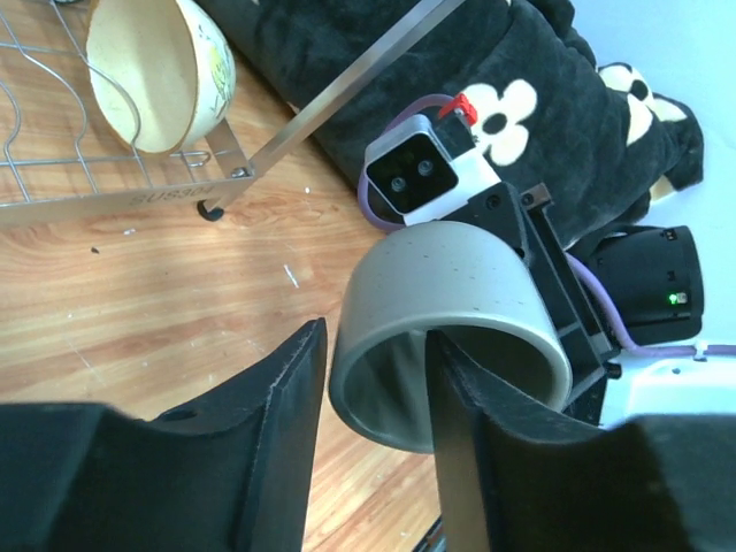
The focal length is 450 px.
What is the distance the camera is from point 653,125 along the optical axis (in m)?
0.567

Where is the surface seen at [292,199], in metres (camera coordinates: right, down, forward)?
(-0.092, -0.090, 0.501)

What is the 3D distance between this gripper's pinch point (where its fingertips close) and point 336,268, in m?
0.367

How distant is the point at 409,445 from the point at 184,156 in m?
0.342

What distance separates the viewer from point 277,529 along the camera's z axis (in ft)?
0.268

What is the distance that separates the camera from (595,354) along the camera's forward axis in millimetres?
202

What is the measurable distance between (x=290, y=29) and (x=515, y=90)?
0.241 m

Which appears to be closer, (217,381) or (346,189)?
(217,381)

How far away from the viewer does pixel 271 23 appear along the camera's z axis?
17.34 inches

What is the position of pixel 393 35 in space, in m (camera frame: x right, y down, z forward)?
(0.012, -0.152, 0.276)

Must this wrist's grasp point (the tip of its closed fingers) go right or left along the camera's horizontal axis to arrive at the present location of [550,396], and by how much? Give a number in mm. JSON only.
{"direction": "right", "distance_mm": 52}

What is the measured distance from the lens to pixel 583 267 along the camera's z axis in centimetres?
25.7

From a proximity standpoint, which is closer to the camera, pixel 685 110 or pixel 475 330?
pixel 475 330

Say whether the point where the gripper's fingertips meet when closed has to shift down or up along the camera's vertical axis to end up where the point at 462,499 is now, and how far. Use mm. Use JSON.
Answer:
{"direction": "down", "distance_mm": 20}

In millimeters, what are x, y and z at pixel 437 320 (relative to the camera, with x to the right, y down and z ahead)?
(15, 10, 110)

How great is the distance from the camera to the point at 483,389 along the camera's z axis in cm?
9.2

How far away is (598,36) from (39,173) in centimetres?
71.9

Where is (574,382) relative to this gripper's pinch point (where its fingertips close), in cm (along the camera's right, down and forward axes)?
(8.6, 2.5, 4.1)

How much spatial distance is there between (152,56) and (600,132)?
18.80 inches

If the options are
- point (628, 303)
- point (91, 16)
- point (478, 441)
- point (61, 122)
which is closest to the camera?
point (478, 441)

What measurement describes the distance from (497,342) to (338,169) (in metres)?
0.479

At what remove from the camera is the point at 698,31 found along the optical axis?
1.943 ft

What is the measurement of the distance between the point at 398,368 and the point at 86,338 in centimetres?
23.9

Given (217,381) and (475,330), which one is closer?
(475,330)

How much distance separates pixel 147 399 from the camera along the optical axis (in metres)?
0.305

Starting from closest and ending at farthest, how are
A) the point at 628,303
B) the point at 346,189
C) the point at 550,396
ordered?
the point at 550,396, the point at 628,303, the point at 346,189

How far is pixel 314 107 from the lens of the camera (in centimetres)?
32.0
